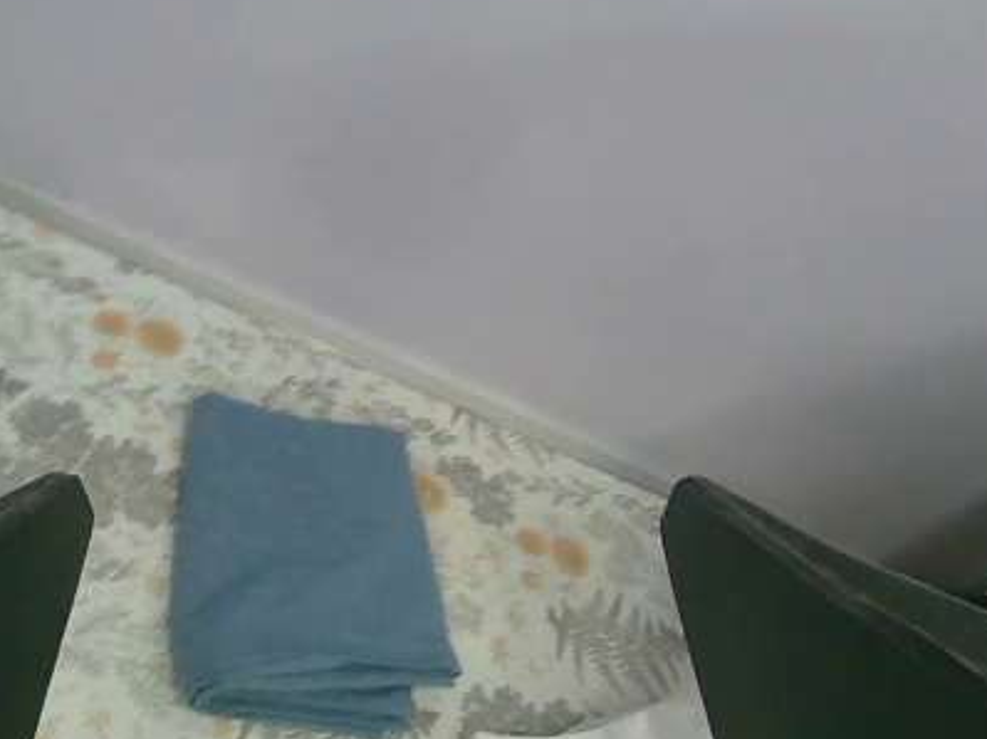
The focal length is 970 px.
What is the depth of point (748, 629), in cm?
11.6
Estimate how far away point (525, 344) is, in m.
0.888
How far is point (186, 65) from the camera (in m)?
0.721
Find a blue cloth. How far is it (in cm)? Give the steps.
Location: (305, 589)
Opposite edges: (174, 553), (435, 578)
Apparent size = sqrt((435 - 174)**2 + (578 - 553)**2) = 262 px
Real size ~ 20.2 cm
Distance = focal length * real size / apparent size = 970 * 20.2 / 262 = 74.8 cm
